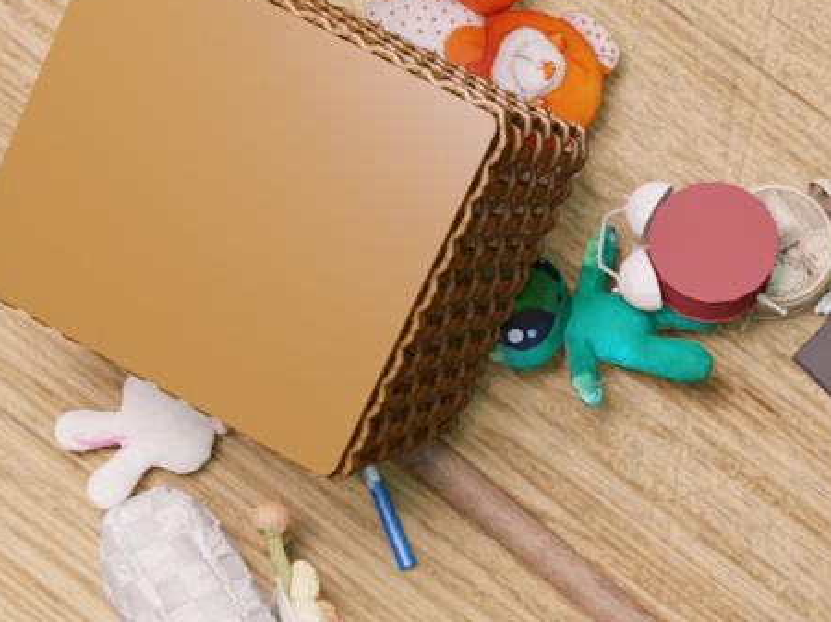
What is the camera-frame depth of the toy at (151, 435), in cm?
110.0
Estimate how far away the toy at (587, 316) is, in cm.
112.1
